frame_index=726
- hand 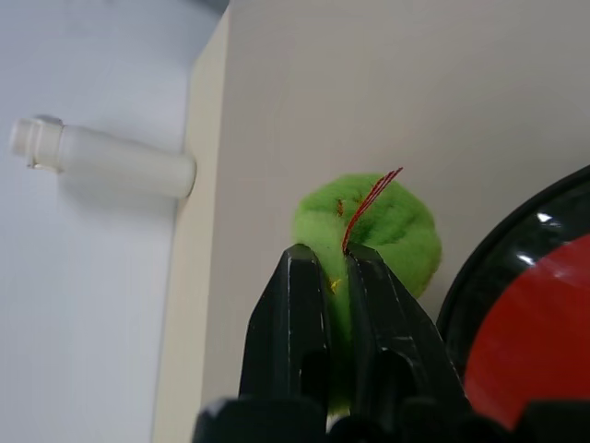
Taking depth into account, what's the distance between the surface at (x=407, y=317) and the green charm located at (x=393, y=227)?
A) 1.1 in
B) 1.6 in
B
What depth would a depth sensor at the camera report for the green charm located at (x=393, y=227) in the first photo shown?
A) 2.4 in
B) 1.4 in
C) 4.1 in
C
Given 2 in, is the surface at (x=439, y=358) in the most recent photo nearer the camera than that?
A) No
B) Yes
A
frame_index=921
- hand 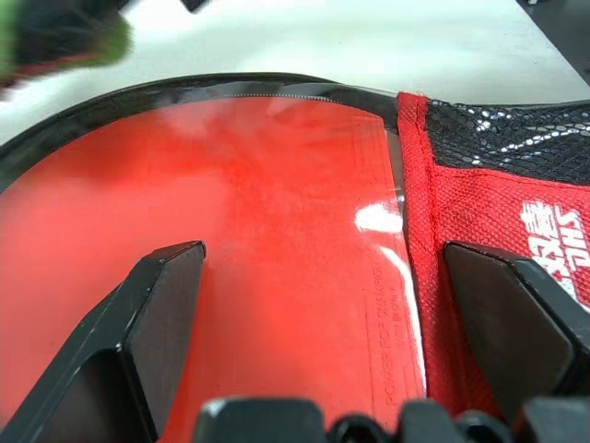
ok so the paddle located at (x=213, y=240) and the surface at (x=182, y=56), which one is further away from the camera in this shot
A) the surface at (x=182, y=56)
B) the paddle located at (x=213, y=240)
A
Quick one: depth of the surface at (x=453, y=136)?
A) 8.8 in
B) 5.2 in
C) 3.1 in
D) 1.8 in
B
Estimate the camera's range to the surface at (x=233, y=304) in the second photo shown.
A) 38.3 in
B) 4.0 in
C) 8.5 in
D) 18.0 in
B
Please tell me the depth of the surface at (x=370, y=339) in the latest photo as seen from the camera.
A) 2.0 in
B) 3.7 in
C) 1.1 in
B
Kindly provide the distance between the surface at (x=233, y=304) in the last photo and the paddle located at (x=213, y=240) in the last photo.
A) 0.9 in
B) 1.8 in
A
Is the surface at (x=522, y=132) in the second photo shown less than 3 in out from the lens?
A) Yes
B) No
B
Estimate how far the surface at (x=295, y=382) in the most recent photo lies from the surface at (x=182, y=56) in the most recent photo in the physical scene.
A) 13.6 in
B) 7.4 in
B
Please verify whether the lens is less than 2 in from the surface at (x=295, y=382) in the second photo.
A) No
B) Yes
A
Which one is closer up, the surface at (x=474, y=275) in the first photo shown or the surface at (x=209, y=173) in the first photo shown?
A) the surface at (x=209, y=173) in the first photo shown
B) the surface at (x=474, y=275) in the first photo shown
B
